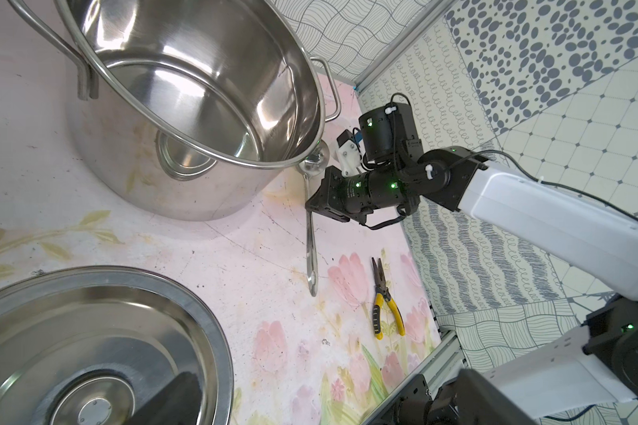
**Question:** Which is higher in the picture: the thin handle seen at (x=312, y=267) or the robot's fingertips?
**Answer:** the thin handle seen at (x=312, y=267)

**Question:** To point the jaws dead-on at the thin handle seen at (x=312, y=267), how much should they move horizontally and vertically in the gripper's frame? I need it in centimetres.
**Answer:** left 2.7 centimetres; down 17.8 centimetres

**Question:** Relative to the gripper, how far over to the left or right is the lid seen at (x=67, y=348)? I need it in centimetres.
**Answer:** left 24.0 centimetres

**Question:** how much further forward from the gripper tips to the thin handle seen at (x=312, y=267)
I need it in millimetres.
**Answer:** 340 millimetres

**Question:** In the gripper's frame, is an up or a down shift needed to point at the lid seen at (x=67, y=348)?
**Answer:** down

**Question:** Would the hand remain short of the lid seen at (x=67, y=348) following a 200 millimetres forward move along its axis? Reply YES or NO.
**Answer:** NO

